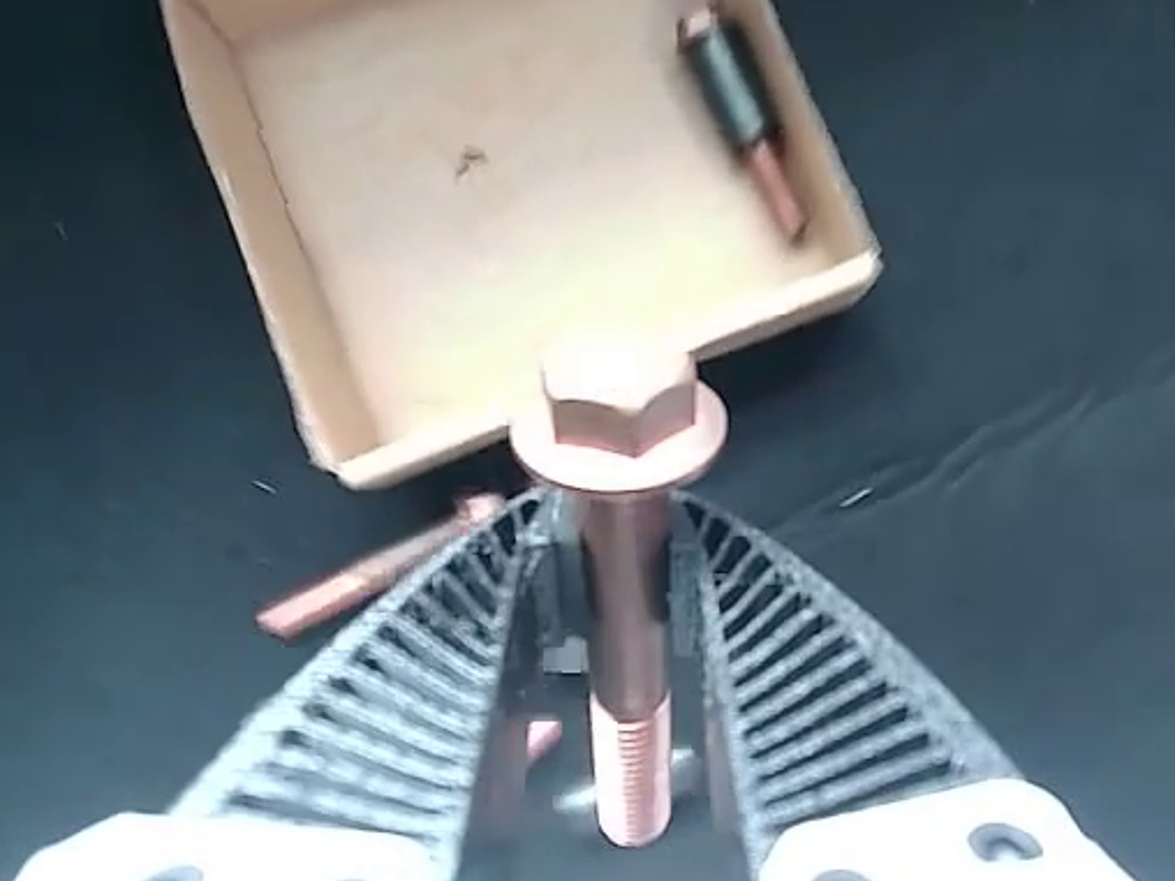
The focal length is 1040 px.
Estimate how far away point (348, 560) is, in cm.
31.5
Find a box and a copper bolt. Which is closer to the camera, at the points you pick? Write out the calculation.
Box: at (232, 137), depth ≈ 31.2 cm
Copper bolt: at (611, 620), depth ≈ 12.5 cm
Comparison: 12.5 < 31.2
Closer: copper bolt
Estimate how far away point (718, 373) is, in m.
0.33
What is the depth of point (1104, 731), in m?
0.31
